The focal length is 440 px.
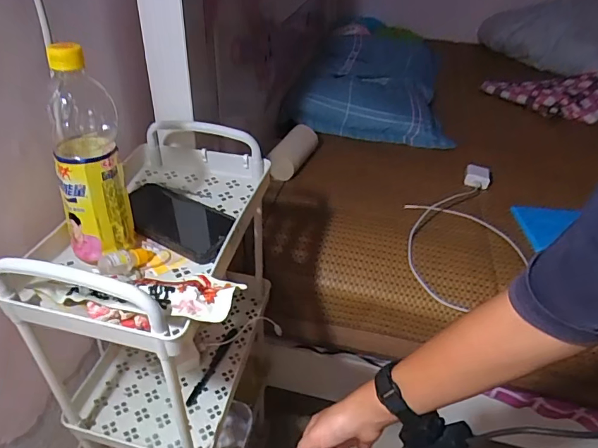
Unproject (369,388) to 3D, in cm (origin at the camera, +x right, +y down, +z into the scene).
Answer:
(7.3, 17.3, 47.1)

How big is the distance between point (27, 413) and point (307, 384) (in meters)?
0.542

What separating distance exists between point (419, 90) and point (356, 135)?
263mm

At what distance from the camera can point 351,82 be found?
1.166 metres

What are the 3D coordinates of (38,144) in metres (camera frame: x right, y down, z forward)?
(-0.278, -0.085, 0.448)

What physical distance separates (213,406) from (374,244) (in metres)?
0.388

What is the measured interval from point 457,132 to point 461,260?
1.607 feet

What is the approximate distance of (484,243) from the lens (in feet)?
2.729

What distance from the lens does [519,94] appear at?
4.202ft

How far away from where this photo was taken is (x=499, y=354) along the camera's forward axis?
37.7 cm

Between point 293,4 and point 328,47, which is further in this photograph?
point 328,47

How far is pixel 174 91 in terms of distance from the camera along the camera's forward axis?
0.623m

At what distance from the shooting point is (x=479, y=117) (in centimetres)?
120.7

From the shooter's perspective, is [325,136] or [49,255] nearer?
[49,255]

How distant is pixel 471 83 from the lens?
131.2 cm

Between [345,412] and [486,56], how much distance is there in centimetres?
137.9

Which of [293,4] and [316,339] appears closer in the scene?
[316,339]

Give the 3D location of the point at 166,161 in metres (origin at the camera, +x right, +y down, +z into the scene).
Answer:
(-0.188, -0.089, 0.612)

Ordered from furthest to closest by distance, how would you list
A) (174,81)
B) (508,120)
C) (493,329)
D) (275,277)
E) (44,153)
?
(508,120)
(275,277)
(174,81)
(44,153)
(493,329)

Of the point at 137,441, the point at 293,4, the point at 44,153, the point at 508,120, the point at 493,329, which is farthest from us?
the point at 508,120

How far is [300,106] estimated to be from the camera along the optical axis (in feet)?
3.542

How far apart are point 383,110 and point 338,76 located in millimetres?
187

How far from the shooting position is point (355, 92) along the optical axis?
3.691 ft
